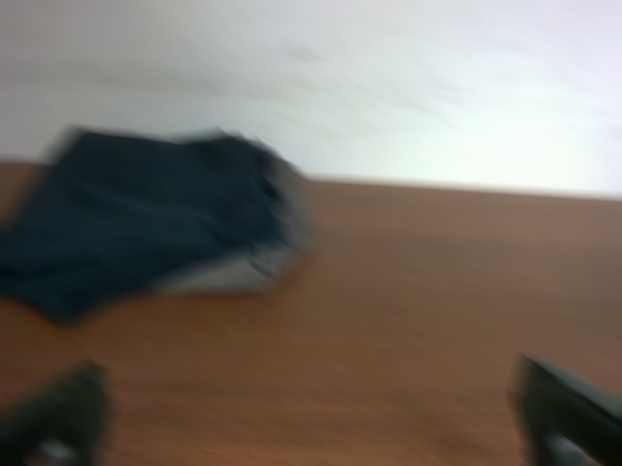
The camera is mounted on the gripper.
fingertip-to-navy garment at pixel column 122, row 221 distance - 336 mm
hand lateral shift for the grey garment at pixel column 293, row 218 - left 26 mm
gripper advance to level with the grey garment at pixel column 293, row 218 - 367 mm
